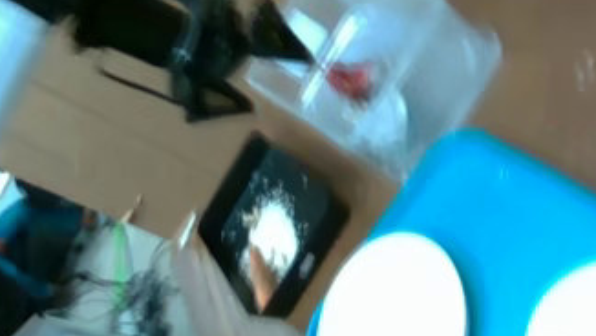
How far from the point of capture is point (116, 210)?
948 millimetres

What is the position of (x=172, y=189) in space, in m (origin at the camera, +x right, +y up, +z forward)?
(-0.210, -0.035, 0.976)

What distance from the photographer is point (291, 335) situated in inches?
27.67

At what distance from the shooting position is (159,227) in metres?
0.989

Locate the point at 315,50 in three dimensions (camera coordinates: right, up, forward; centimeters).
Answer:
(2.3, 16.6, 83.5)

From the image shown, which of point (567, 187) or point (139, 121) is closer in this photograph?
point (567, 187)

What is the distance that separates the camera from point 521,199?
55.0 centimetres

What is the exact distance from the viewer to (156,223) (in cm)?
98.4

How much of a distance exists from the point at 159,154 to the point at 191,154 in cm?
5.2

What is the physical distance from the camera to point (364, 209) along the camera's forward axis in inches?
27.71

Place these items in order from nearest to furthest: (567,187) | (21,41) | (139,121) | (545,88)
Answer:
1. (21,41)
2. (567,187)
3. (545,88)
4. (139,121)

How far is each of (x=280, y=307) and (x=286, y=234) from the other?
101 mm

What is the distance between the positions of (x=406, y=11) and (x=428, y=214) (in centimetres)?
23.9

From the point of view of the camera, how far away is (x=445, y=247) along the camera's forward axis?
59.0 centimetres

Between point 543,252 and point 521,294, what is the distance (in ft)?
0.129

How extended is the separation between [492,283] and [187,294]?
52.3cm

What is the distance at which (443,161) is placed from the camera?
0.633 m

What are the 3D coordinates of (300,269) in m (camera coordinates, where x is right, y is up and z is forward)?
(0.002, -0.123, 0.728)

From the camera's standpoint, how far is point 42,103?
33.22 inches

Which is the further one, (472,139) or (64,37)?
(64,37)

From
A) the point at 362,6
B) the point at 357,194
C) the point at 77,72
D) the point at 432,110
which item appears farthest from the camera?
the point at 77,72

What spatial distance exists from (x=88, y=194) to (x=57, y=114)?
0.461ft

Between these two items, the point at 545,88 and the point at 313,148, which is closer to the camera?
the point at 545,88
